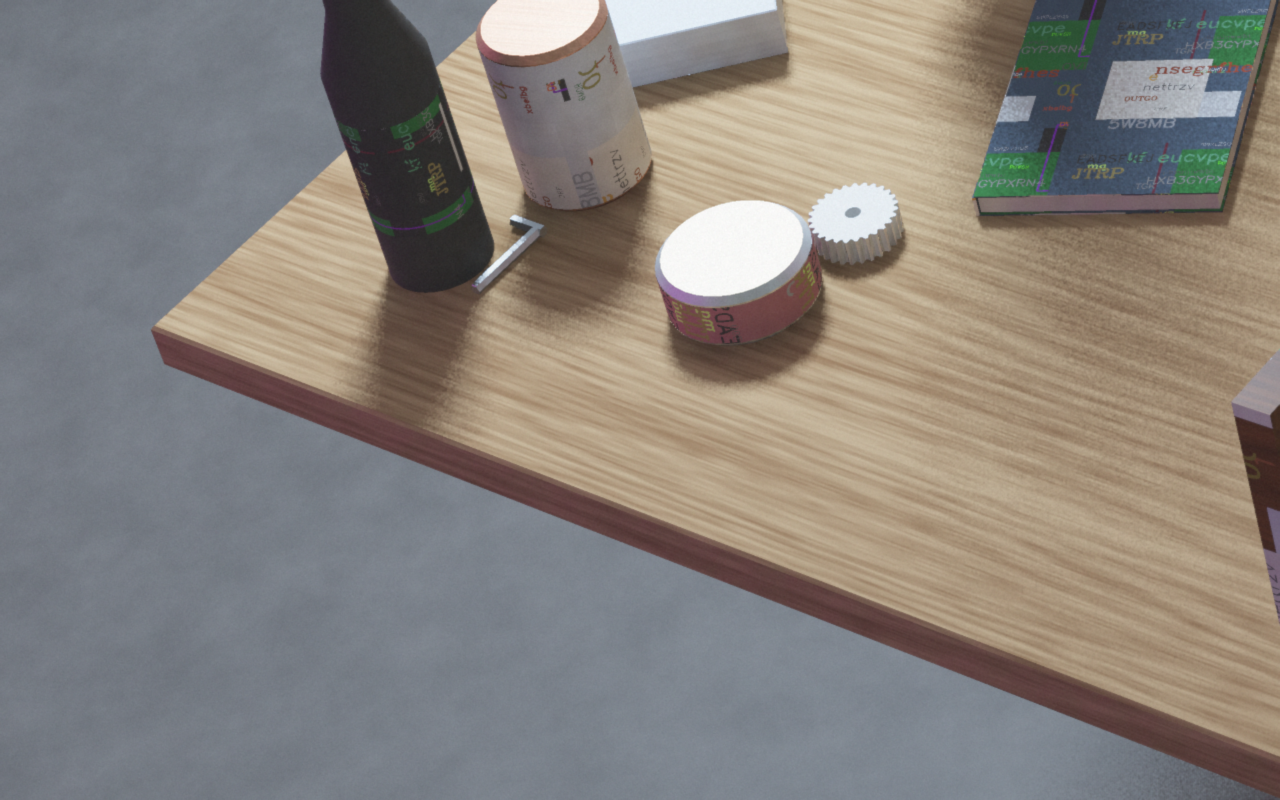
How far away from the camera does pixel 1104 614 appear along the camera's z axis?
240.5cm

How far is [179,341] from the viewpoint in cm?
274.6

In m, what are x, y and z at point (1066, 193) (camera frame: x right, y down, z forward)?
(0.225, -0.109, 2.631)

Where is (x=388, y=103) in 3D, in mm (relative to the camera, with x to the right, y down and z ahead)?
(-133, -157, 2637)

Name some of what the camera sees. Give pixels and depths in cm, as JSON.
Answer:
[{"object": "gear", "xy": [855, 223], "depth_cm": 265.1}]

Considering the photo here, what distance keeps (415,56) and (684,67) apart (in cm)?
22.4

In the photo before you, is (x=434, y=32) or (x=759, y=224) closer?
(x=759, y=224)

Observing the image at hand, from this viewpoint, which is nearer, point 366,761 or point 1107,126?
point 1107,126

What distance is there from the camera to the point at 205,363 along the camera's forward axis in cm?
274.3

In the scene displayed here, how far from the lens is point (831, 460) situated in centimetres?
253.7

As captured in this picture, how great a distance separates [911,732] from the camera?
3.384 metres

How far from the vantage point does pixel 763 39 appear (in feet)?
9.184

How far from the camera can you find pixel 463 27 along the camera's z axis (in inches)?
162.71

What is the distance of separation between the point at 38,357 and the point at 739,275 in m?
1.424

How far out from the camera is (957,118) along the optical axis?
8.939ft

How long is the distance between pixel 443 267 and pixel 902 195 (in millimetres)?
252

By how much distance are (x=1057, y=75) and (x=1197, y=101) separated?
8.6 cm

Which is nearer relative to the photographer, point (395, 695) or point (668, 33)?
point (668, 33)
